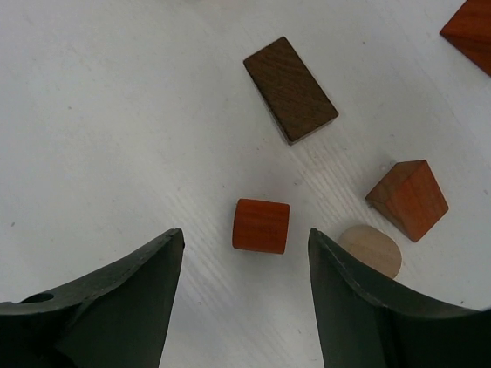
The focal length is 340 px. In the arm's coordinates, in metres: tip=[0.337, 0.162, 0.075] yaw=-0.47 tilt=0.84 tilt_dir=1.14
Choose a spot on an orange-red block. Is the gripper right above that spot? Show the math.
Orange-red block: at (262, 221)
Spot straight below the gripper: (251, 227)
Gap right in the image ≈ 0.006 m
Gap up in the image ≈ 0.003 m
Image right, in the arm's axes = (cos(yaw), sin(yaw)) = (cos(-0.47), sin(-0.47)) = (0.892, -0.453)
Image up, in the arm's axes = (-sin(yaw), cos(yaw)) = (0.453, 0.892)
Move = gap right × image right + gap up × image up = 0.006 × (0.892, -0.453) + 0.003 × (0.453, 0.892) = (0.007, 0.000) m
New position = tip + move = (0.337, 0.162) + (0.007, 0.000) = (0.344, 0.162) m
Distance to move = √(0.007² + 0.000²) = 0.007 m
Lined up (within 0.02 m)? 0.007 < 0.02, so yes
